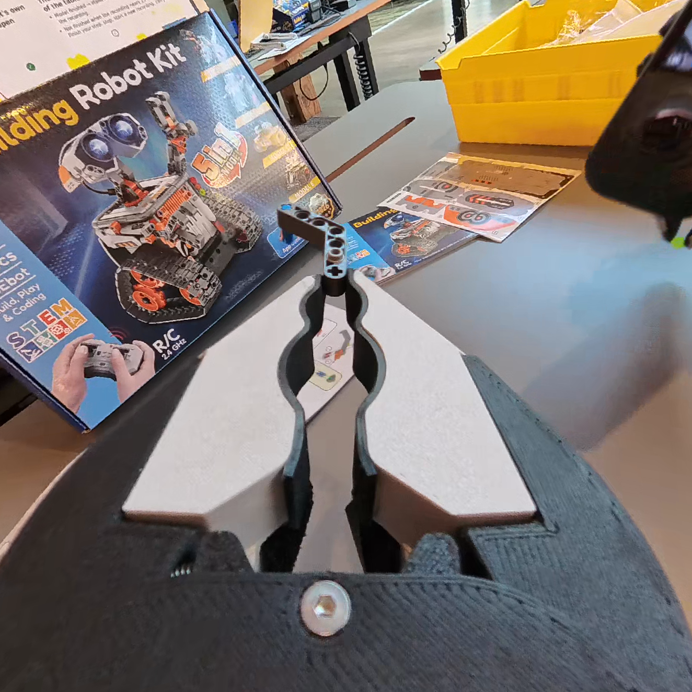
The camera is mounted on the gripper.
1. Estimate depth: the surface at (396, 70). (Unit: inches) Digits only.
134.6
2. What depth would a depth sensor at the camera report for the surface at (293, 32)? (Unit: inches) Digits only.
76.5
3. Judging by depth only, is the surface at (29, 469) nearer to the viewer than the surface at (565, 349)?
No.
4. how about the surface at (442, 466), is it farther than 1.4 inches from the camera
Yes.
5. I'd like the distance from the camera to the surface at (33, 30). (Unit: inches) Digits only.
13.7
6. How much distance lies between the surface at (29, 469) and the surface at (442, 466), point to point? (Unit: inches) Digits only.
15.8
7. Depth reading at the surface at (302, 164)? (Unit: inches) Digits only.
16.5
